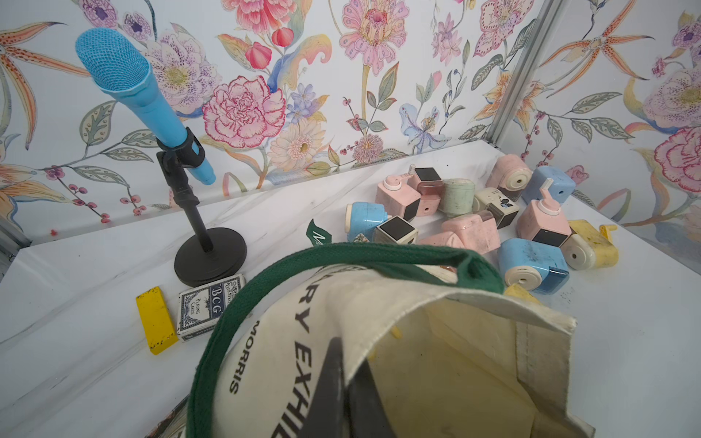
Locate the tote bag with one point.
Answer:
(436,304)

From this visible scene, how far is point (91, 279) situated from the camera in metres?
0.39

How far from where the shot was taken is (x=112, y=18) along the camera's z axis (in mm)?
338

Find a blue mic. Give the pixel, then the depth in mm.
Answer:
(126, 76), 222 mm

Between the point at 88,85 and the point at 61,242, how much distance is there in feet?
0.86

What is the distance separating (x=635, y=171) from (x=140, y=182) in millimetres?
1043

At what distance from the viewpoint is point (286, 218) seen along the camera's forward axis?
0.49 m

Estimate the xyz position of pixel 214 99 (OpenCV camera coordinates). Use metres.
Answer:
(-0.239, -0.192, 0.441)

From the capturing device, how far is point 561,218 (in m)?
0.44

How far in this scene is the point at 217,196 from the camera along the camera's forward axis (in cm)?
54.9

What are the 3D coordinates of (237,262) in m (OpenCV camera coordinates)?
(-0.181, 0.076, 0.404)

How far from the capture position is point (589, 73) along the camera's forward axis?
1.890 feet

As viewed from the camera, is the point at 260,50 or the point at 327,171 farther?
the point at 327,171

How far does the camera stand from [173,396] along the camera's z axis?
287 millimetres

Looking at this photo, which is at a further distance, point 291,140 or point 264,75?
point 291,140

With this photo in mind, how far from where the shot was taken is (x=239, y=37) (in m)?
0.41

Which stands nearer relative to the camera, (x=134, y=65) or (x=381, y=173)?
(x=134, y=65)

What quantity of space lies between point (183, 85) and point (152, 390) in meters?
0.42

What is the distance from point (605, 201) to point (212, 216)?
2.990ft
